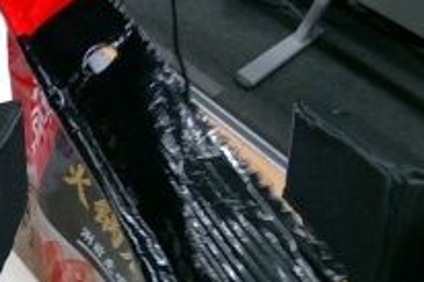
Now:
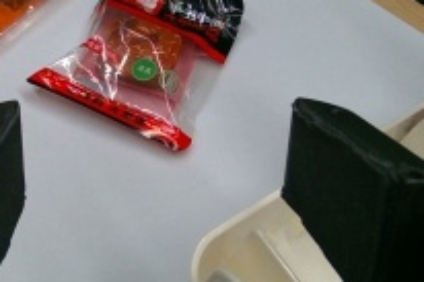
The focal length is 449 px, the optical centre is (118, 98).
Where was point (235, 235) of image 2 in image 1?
out of view
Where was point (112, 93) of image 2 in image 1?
out of view
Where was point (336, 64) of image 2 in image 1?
out of view
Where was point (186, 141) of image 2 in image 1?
out of view
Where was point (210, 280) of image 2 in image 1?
out of view
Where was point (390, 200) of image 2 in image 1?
on the gripper
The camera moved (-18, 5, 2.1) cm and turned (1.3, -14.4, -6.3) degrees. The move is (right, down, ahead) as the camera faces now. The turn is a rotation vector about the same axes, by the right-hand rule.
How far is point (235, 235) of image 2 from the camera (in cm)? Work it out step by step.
Match in image 1: out of view, so can't triangulate
Depth by eye: about 19.0 cm
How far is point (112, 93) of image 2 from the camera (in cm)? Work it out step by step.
Match in image 1: out of view, so can't triangulate
Depth by eye: about 29.0 cm
